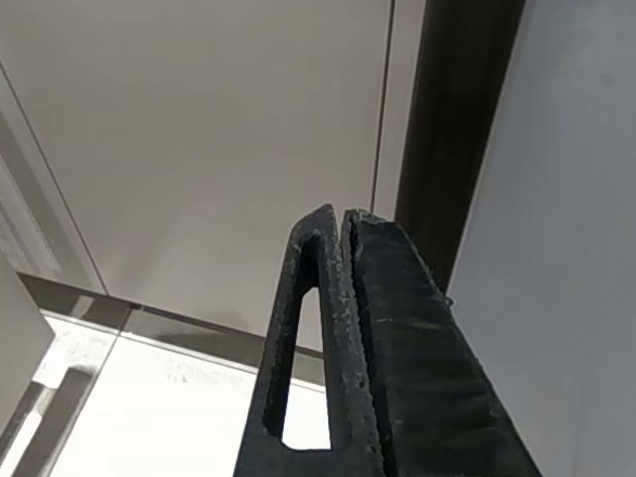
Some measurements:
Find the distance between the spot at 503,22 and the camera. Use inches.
12.7 inches
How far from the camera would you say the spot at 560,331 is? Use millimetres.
468 millimetres
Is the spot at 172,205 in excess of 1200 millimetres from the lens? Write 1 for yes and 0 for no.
0
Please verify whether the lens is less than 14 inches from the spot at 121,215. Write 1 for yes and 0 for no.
0
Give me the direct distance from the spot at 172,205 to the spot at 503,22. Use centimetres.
38.9 centimetres
